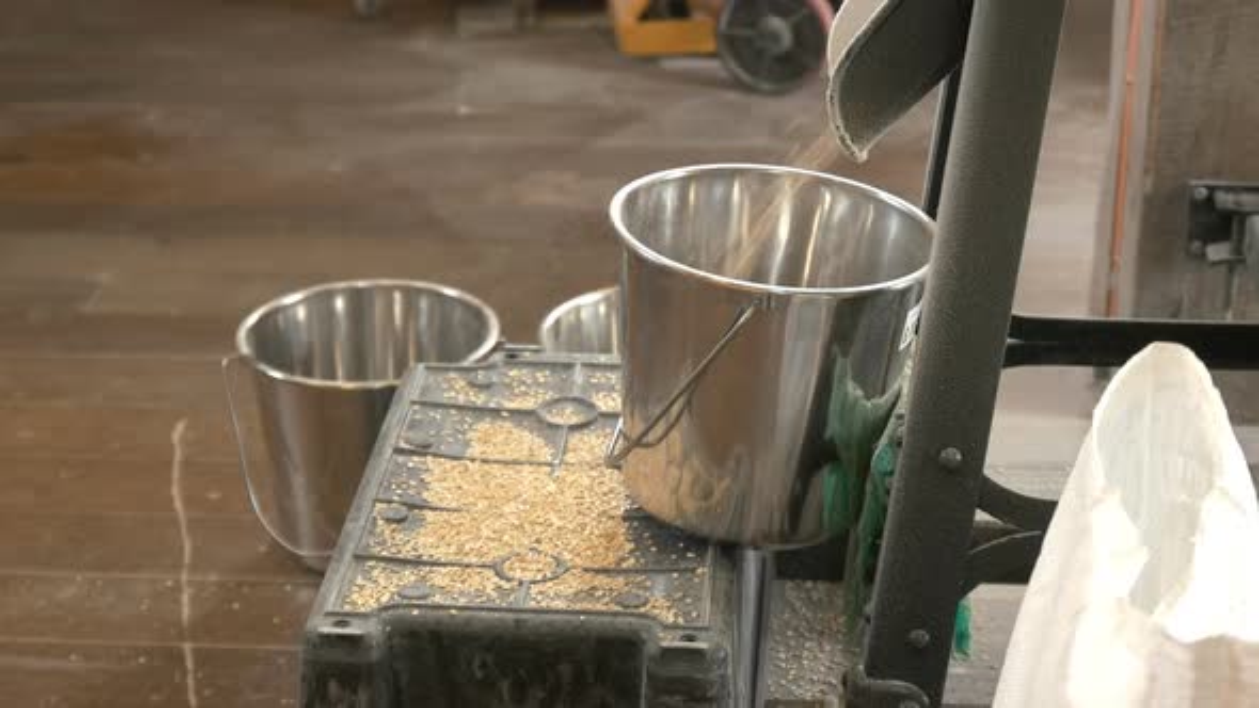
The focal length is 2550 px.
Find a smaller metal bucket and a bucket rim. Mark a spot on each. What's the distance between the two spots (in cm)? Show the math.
Smaller metal bucket: pixel (333, 391), depth ≈ 265.3 cm
Bucket rim: pixel (767, 286), depth ≈ 196.9 cm
Offset in the image plane ≈ 42.3 cm
Depth offset = 265.3 - 196.9 = 68.4 cm
Total distance = √(offset in the image plane² + depth offset²) = √(42.3² + 68.4²) = 80.4 cm
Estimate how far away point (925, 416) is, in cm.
188.2
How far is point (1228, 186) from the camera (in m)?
2.724
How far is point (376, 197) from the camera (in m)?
3.910
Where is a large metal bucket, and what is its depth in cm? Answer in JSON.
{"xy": [758, 344], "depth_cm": 198.1}
